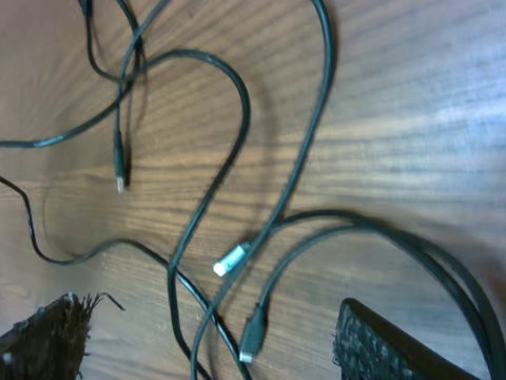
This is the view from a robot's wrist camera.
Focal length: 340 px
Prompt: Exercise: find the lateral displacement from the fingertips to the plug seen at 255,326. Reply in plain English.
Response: Something like 2.3 cm right.

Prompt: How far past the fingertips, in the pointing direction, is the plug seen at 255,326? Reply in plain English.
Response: Approximately 7.6 cm.

